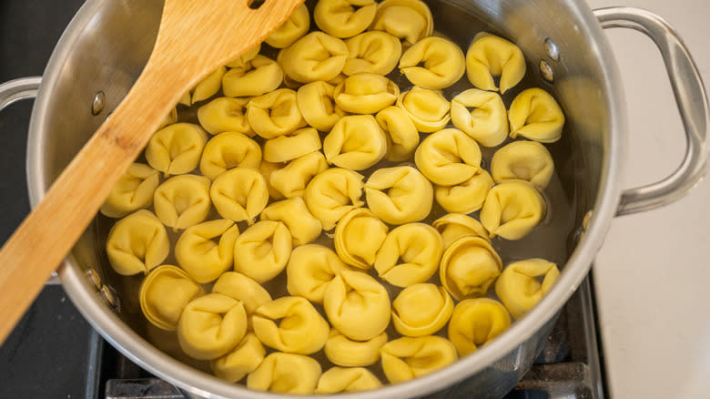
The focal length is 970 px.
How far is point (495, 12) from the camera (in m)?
0.507
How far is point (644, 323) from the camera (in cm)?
48.1
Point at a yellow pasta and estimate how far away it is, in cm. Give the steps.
Position in the image: (415, 357)
Endpoints: (382, 363), (455, 349)
Size in pixels = √((455 - 382)² + (363 - 349)²) = 74 px
Physical size ≈ 3.2 cm
Depth = focal length × physical size / size in pixels = 970 × 3.2 / 74 = 41.9 cm
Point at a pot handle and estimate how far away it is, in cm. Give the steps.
Position in the image: (685, 106)
Endpoints: (656, 15), (678, 199)
Size in pixels = √((678 - 656)² + (199 - 15)²) = 185 px
Physical size ≈ 7.4 cm
Depth = focal length × physical size / size in pixels = 970 × 7.4 / 185 = 38.8 cm
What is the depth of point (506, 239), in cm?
46.1
